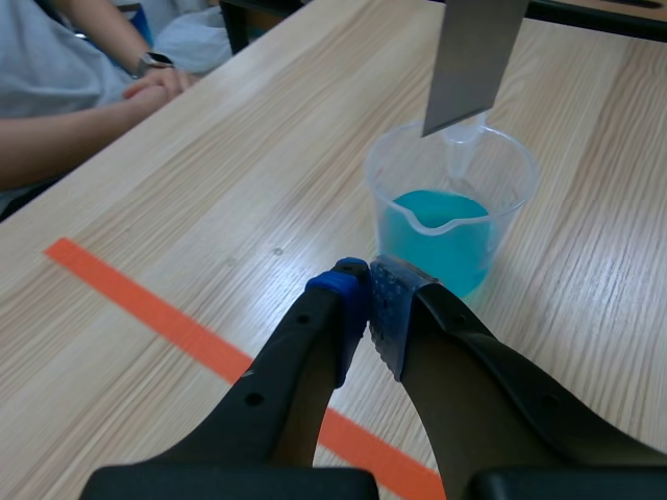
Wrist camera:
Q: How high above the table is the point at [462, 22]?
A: 167 mm
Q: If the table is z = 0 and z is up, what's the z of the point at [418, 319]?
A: 168 mm
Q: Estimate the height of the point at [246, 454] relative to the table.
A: 187 mm
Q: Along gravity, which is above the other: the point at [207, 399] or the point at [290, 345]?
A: The point at [290, 345]
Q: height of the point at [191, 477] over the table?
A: 197 mm
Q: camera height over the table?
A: 242 mm
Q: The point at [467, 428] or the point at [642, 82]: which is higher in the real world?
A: The point at [467, 428]
